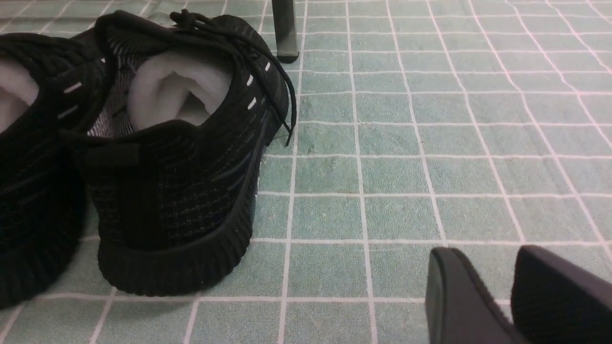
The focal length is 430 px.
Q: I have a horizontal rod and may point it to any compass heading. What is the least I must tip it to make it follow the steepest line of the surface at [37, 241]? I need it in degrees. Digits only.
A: 79
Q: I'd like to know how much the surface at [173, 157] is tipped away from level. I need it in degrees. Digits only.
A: 84
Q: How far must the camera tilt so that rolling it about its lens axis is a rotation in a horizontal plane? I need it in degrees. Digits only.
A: 47
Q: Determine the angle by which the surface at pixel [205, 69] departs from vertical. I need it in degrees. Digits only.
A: 33
